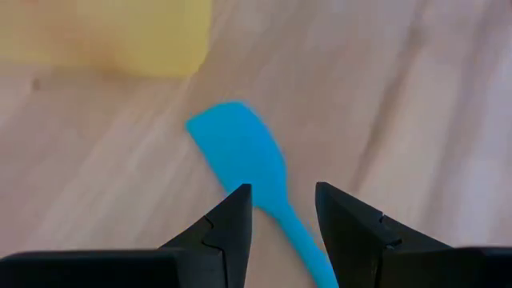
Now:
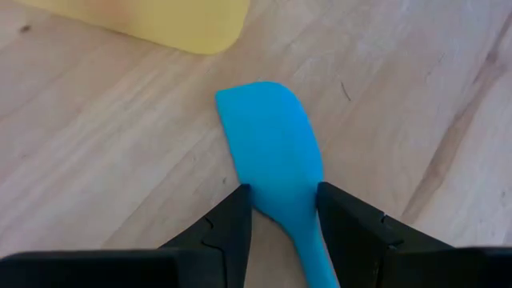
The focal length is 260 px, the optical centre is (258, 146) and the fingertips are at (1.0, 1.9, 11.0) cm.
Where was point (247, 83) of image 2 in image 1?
[213, 106]
